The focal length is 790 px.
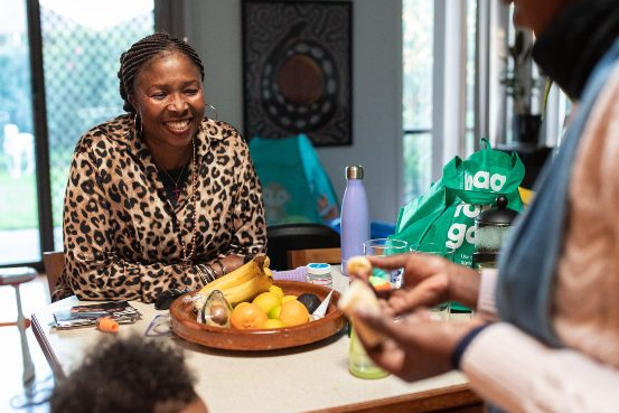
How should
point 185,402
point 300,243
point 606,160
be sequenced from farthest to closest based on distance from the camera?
point 300,243 > point 185,402 > point 606,160

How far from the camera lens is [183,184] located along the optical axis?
245cm

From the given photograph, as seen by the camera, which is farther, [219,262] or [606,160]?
[219,262]

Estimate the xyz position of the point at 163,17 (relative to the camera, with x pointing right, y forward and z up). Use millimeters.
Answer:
(-1078, 5892, 1402)

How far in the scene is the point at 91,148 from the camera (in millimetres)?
2334

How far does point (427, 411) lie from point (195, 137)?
1.33 m

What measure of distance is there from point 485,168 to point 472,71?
4957 millimetres

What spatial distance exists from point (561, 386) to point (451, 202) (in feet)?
4.77

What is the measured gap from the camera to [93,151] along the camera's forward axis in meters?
2.33

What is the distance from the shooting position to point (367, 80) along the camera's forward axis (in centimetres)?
648

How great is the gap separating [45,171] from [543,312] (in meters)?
5.70

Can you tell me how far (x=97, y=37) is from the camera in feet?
19.7

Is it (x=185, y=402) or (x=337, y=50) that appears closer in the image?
(x=185, y=402)

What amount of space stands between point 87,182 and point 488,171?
3.71 ft

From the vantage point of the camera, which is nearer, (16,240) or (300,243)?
(300,243)

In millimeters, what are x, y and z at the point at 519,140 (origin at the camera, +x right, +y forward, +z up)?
(1731, 6497, 543)

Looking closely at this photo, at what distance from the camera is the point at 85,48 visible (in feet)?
19.7

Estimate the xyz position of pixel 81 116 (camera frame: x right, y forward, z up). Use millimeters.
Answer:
(-1733, 6048, 680)

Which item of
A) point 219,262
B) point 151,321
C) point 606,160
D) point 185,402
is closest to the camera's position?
point 606,160

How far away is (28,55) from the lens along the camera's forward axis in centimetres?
588

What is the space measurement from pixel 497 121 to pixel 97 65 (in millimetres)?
3393

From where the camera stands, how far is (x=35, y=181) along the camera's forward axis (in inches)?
237

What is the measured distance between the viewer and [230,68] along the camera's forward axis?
6018 millimetres
